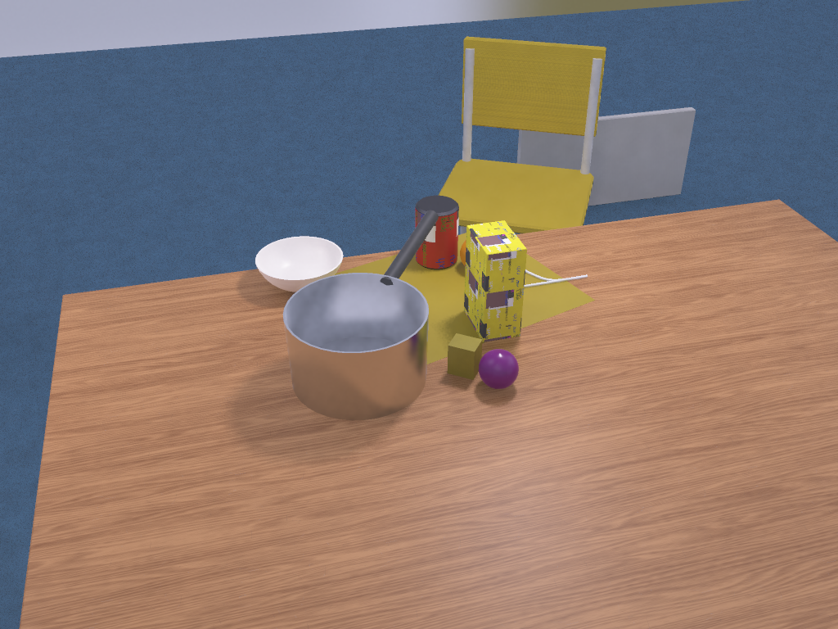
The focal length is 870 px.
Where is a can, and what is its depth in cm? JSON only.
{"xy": [442, 233], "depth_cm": 147.2}
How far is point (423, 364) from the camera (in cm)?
121.2
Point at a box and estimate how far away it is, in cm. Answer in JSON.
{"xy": [494, 280], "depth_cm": 127.6}
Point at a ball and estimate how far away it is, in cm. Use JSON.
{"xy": [498, 368], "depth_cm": 120.4}
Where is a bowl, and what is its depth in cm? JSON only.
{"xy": [298, 261], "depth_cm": 151.5}
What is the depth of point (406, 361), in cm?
116.1
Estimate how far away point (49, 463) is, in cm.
111.6
